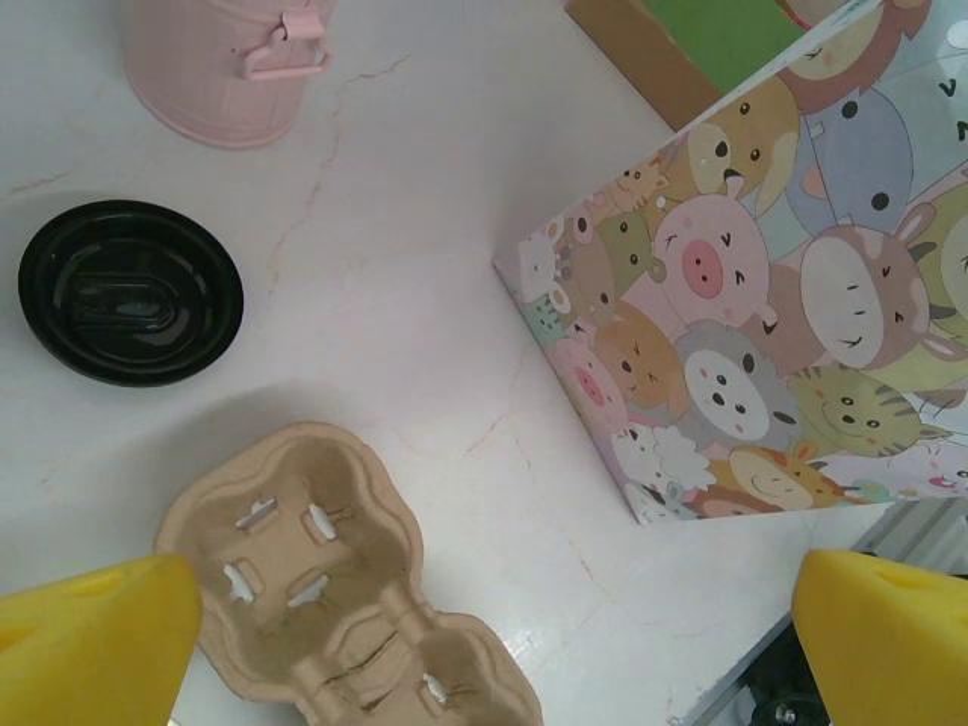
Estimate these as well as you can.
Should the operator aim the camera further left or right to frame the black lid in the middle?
Left.
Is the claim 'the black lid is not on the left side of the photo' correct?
No.
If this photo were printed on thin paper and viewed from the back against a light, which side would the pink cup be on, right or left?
Right.
